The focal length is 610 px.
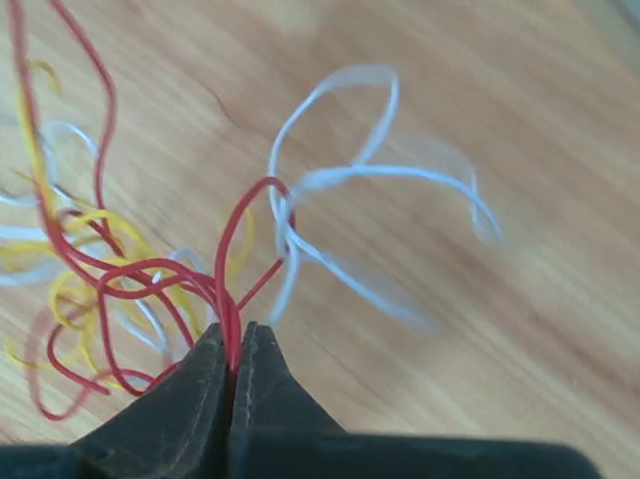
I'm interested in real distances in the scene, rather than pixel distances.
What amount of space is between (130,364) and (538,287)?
0.174 metres

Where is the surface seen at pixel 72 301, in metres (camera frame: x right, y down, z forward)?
(-0.109, 0.027, 0.255)

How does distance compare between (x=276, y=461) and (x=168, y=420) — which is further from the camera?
(x=168, y=420)

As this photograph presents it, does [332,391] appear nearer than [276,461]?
No

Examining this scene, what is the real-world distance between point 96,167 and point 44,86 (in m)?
0.041

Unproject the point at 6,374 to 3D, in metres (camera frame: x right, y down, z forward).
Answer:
(-0.143, 0.062, 0.259)

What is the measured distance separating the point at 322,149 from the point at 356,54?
0.129 ft

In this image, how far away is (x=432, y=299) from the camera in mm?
253

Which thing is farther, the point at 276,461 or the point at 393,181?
the point at 393,181

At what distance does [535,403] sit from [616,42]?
143 mm

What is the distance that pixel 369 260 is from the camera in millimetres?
251

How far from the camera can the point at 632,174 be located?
247 millimetres

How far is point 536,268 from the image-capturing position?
0.251 meters

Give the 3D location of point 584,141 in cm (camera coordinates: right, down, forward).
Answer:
(10.1, -3.8, 24.6)

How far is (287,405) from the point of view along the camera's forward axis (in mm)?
91

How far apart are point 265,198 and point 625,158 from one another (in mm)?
140

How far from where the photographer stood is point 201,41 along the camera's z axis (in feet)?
0.802

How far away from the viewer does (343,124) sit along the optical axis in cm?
24.7

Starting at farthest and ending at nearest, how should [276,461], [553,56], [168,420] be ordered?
[553,56] → [168,420] → [276,461]

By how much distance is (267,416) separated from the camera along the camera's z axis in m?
0.087

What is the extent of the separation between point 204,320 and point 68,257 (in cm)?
6.6

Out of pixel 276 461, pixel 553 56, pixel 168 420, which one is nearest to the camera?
pixel 276 461

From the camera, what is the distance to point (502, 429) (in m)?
0.258
